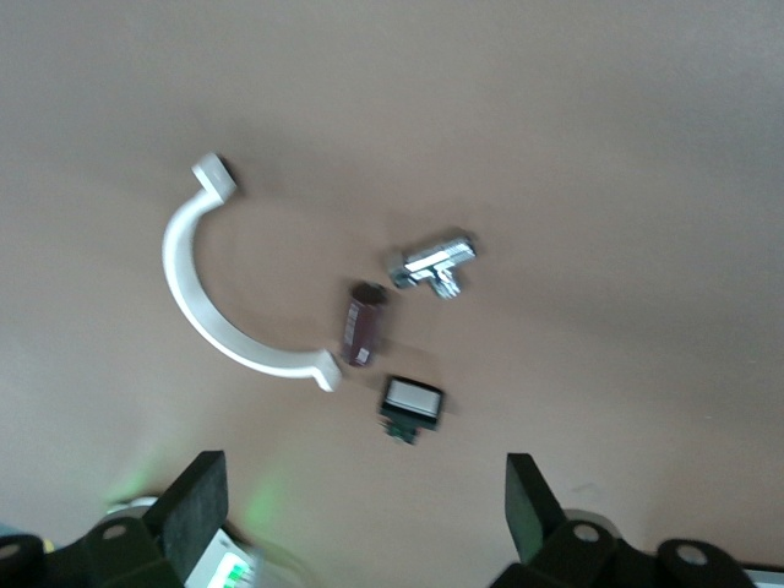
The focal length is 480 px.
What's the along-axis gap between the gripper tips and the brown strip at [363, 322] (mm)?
186
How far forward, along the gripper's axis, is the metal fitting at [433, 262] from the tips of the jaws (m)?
0.161
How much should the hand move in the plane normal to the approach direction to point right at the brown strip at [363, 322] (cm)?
1.4 left, then 2.9 up
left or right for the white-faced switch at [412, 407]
right
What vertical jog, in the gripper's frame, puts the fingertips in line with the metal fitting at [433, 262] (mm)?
73 up
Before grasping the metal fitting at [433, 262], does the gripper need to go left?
no
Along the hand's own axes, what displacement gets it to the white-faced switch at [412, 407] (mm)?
23 right, then 43 down, then 214 forward
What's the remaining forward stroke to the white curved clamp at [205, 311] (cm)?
23.2
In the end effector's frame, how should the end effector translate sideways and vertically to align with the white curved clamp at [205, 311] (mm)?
148 left, then 32 up
